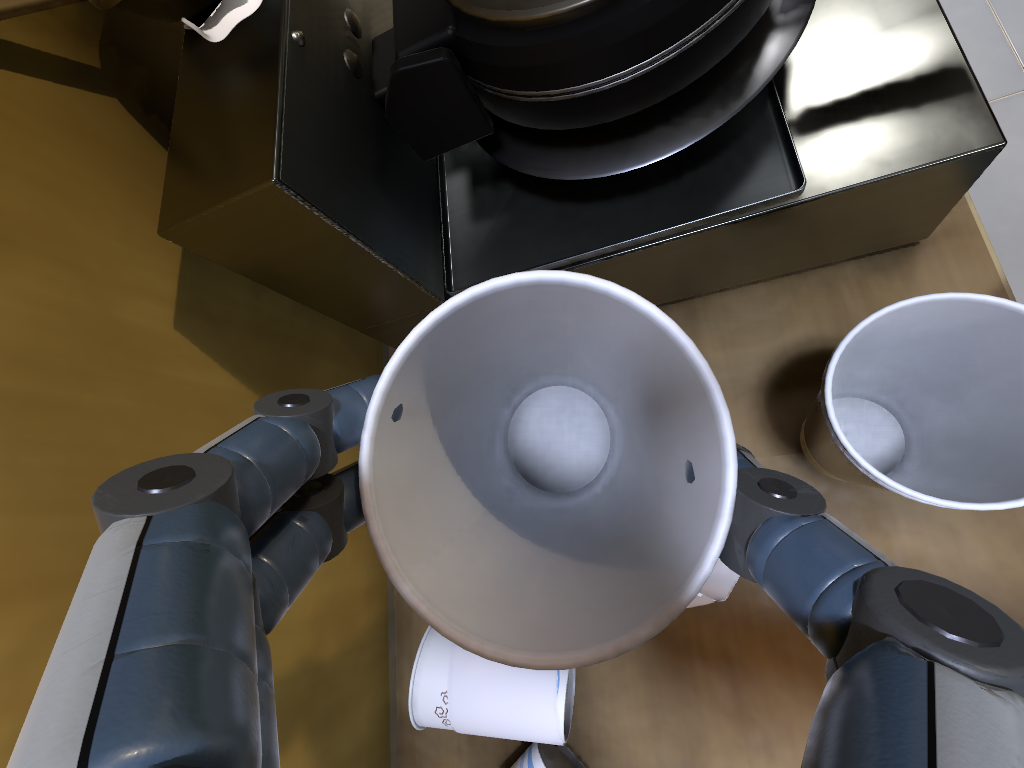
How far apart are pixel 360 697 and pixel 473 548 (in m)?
0.346

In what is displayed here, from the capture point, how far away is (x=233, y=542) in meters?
0.064

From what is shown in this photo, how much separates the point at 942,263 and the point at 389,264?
396mm

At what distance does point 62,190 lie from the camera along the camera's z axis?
0.261 metres

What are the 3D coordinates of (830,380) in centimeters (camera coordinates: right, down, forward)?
(14.1, -0.2, 20.4)

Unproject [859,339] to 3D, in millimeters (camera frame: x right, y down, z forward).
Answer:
(166, -21, 220)

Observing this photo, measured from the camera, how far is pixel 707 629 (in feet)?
1.122

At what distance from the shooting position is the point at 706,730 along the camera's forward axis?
1.078ft

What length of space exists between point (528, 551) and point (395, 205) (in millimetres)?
255

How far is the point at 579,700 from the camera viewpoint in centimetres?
36.4

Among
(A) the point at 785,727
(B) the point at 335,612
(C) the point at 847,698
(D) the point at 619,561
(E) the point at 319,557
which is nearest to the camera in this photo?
(C) the point at 847,698

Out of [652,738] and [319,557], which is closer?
[319,557]

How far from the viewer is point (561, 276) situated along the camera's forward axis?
106mm

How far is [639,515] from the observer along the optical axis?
151 millimetres

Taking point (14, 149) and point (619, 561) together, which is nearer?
point (619, 561)

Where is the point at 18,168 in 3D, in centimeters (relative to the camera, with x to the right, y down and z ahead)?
(-26.2, -11.4, 24.4)

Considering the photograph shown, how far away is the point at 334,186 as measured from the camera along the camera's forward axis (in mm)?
260

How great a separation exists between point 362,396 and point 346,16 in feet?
1.048

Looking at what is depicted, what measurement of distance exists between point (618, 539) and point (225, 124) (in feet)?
0.930

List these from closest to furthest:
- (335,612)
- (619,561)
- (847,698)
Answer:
(847,698) < (619,561) < (335,612)

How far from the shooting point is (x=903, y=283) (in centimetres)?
34.3

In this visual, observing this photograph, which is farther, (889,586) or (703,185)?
(703,185)

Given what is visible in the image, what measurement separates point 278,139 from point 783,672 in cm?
45.1
